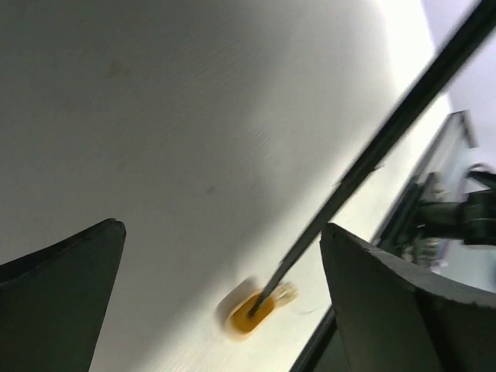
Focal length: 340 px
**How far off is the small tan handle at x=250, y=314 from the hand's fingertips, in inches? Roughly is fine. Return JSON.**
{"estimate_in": 8}

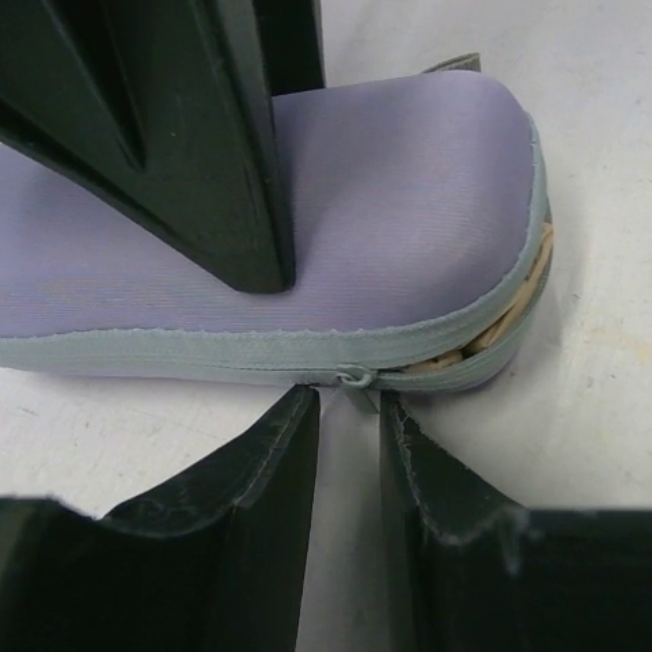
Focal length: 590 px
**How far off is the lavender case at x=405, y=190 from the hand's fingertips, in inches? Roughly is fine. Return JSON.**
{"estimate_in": 2}

